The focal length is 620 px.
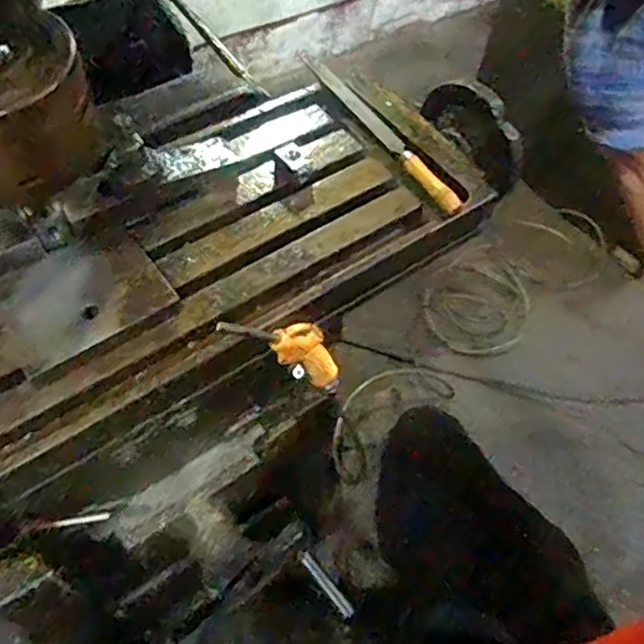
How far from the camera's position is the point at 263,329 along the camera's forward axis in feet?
1.709

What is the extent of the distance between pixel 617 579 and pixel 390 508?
34.34 inches

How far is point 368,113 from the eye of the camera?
67.9 cm

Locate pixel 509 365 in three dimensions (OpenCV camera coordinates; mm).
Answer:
(483, 111, 1605)

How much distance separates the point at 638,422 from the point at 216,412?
1.240 metres

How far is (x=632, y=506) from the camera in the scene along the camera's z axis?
4.557ft

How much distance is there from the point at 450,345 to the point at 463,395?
132mm

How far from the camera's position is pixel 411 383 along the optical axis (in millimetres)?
1477

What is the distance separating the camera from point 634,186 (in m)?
0.339

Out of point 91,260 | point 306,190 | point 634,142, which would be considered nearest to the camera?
point 634,142

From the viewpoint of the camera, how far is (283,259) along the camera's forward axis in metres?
0.554

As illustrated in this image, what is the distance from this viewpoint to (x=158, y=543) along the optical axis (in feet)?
1.995

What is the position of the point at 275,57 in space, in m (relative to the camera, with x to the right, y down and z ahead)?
(-0.149, -0.849, 2.002)

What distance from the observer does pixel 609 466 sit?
144.5 cm

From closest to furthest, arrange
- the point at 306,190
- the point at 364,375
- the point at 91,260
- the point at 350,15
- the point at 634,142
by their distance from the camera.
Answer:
the point at 634,142 → the point at 91,260 → the point at 306,190 → the point at 364,375 → the point at 350,15

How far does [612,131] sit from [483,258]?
56.98 inches

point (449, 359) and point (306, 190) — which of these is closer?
point (306, 190)

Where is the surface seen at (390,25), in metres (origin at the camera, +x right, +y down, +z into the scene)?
(0.244, -1.060, 2.230)

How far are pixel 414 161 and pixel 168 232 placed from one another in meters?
0.250

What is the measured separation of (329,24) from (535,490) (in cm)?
163.3

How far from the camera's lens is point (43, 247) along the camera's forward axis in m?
0.509

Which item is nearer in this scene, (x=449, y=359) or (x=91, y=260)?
(x=91, y=260)

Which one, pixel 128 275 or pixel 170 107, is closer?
pixel 128 275
